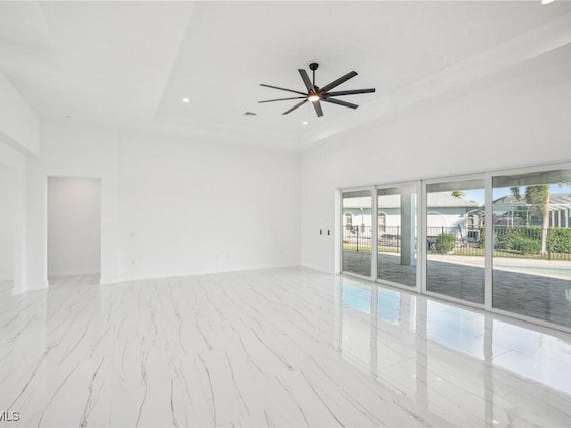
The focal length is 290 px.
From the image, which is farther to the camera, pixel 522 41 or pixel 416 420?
pixel 522 41

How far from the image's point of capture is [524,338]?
3.55 m

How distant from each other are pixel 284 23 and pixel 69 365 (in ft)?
13.6

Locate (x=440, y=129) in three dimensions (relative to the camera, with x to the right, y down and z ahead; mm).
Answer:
(2572, -1413, 4949)

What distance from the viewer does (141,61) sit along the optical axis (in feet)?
11.3

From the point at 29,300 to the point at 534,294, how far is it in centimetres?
782

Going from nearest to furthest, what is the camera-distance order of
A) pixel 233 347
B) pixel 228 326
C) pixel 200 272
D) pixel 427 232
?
pixel 233 347, pixel 228 326, pixel 427 232, pixel 200 272

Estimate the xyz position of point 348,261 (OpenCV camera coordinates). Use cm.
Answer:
(154, 118, 724)

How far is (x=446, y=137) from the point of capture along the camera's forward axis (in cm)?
488

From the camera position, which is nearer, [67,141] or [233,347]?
[233,347]

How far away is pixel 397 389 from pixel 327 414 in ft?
2.34

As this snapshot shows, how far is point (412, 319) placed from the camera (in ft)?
13.5

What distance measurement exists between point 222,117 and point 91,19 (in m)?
3.50

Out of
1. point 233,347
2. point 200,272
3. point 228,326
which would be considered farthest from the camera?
point 200,272

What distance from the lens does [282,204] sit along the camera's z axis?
820 centimetres

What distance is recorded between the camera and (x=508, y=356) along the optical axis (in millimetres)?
3088

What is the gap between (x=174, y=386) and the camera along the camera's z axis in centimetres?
240

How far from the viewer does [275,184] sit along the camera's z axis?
8.11 metres

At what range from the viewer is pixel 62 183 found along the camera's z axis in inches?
261

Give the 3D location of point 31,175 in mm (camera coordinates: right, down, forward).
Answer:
(-4892, -745, 5330)

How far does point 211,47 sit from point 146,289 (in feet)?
14.5

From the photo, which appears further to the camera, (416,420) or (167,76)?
(167,76)

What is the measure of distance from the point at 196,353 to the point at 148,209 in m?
4.39
